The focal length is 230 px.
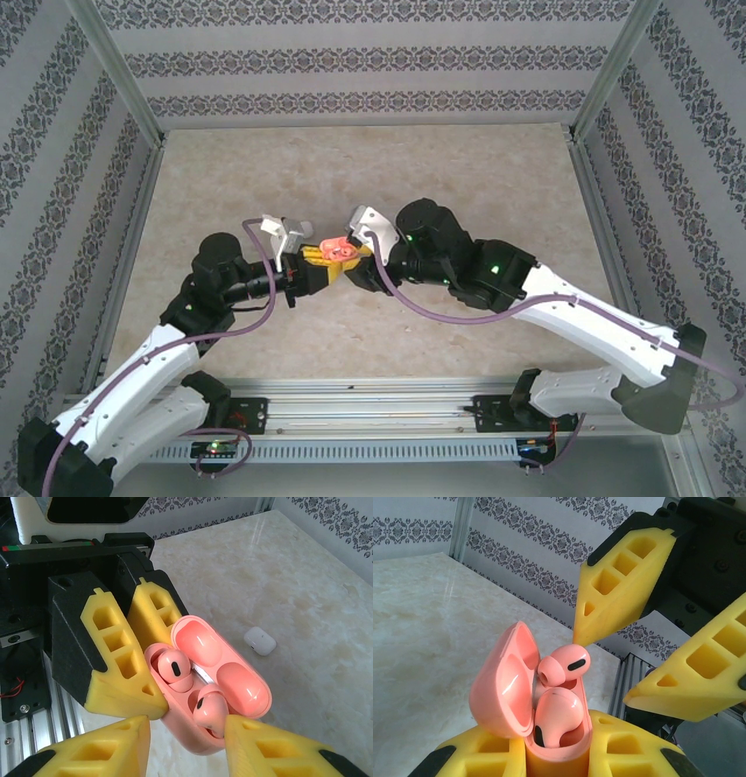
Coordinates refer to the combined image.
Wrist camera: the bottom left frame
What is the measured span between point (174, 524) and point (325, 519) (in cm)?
42.2

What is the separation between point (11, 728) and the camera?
361 millimetres

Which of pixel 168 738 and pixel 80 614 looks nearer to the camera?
pixel 80 614

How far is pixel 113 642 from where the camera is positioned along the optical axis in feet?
0.340

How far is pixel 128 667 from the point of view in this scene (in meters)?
0.106

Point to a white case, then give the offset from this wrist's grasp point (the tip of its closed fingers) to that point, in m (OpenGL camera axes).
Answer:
(259, 641), offset (0.139, 0.032, -0.345)

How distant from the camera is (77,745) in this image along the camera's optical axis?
67mm

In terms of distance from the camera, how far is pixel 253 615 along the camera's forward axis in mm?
497

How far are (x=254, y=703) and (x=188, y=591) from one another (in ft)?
1.467

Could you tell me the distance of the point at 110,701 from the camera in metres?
0.100

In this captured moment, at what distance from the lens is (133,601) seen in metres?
0.125

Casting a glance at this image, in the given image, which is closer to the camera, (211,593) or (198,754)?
(198,754)

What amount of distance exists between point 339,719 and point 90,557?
444 mm

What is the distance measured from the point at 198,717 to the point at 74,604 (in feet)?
0.230

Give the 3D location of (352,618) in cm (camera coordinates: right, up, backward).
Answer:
(36.7, 4.7, -50.1)

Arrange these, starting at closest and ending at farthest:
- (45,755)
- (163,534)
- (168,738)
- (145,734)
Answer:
(45,755), (145,734), (168,738), (163,534)

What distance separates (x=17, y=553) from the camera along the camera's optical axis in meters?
0.093

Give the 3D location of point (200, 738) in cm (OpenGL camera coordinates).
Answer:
(0.6, -4.4, -10.2)
